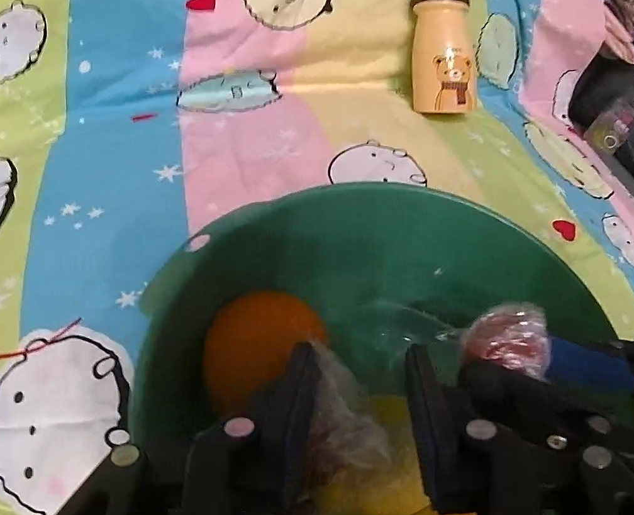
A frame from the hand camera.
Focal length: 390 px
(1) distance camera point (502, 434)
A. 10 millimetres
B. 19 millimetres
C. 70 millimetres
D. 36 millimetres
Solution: C. 70 millimetres
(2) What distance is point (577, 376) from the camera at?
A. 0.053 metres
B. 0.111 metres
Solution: B. 0.111 metres
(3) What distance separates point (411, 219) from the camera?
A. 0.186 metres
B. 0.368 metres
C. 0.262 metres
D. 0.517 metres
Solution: A. 0.186 metres
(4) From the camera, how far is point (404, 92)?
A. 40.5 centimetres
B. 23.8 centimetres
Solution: A. 40.5 centimetres
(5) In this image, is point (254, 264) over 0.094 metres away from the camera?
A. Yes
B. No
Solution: A. Yes
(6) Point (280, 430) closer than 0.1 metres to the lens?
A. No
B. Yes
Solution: B. Yes
